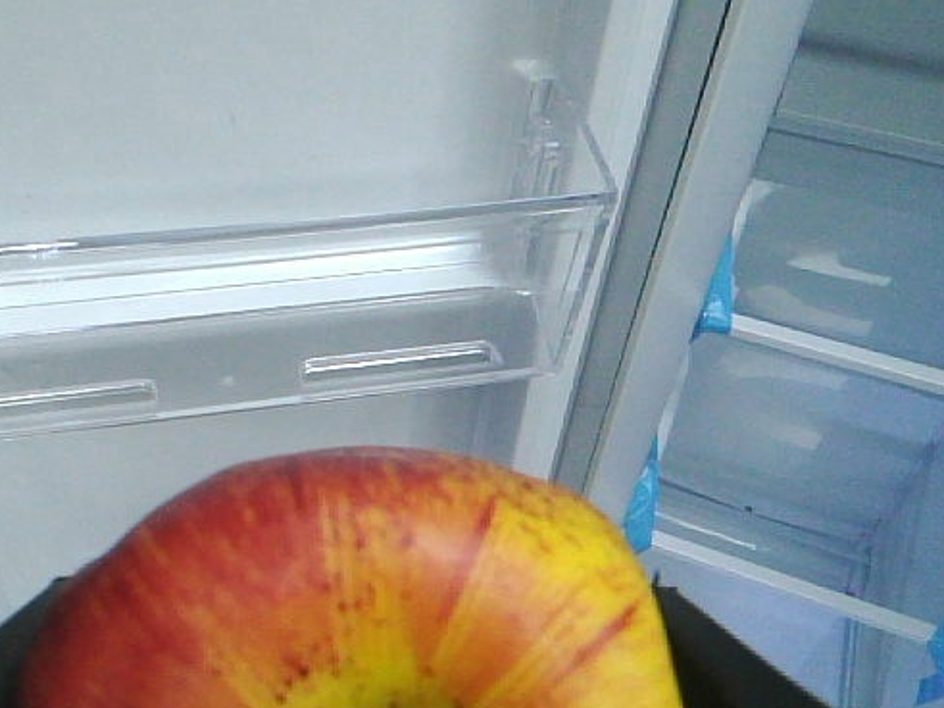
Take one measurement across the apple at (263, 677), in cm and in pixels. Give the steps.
Physical size ≈ 6.2 cm
Endpoints: (22, 677), (673, 677)
Size in the image = 673 - 22 = 651 px
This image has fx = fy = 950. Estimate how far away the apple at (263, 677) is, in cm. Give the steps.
Depth = focal length × physical size / size in the image = 950 × 6.2 / 651 = 9.0 cm
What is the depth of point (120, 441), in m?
0.476
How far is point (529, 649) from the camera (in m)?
0.085
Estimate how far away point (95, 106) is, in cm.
35.4
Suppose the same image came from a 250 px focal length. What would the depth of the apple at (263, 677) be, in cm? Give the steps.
Depth = focal length × physical size / size in the image = 250 × 6.2 / 651 = 2.4 cm
